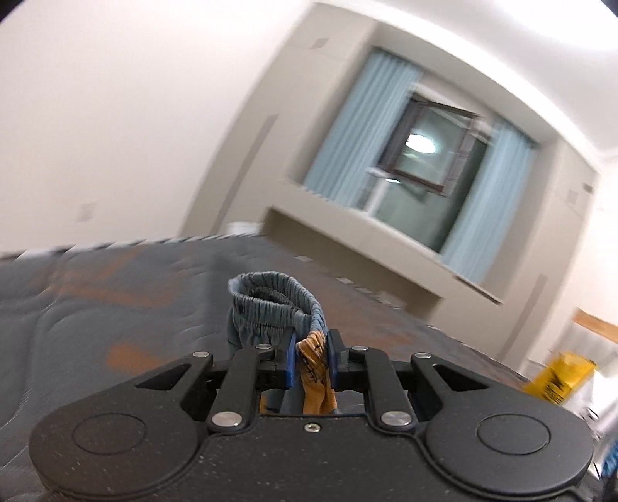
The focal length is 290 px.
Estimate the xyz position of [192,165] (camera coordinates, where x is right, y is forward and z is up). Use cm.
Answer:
(-81.0, 173.2, 69.2)

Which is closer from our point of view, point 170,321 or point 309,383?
point 309,383

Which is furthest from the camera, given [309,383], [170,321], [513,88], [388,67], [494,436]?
[388,67]

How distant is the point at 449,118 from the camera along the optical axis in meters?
2.258

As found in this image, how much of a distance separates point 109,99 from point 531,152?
3180mm

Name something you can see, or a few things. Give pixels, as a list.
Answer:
- elastic waistband (275, 308)

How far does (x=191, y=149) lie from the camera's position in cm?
163.1

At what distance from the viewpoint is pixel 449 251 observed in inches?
87.22

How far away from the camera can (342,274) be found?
230.8 centimetres

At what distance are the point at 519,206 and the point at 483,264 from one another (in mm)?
640

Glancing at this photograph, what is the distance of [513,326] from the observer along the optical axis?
1.819m

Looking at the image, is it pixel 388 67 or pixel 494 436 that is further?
pixel 388 67

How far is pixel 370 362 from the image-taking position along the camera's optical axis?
0.094 m

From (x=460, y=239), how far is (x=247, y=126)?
187.9 centimetres

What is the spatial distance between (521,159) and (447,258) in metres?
1.239

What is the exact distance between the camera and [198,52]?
1.161 m

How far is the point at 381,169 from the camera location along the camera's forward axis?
2442 millimetres

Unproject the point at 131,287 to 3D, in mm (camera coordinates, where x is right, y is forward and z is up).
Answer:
(-282, 389, -26)
